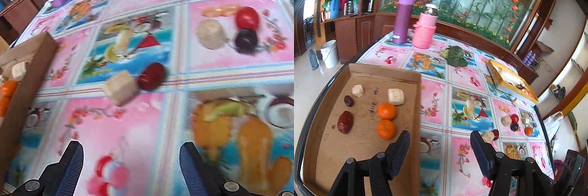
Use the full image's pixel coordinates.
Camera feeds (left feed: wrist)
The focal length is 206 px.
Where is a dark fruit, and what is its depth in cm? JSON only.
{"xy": [245, 39], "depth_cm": 16.7}
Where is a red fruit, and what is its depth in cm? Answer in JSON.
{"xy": [247, 18], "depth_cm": 17.6}
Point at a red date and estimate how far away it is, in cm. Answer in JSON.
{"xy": [151, 76], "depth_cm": 19.2}
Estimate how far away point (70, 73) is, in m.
0.286
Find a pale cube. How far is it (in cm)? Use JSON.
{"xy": [120, 87], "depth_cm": 19.0}
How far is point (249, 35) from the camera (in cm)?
16.6
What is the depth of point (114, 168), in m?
0.167
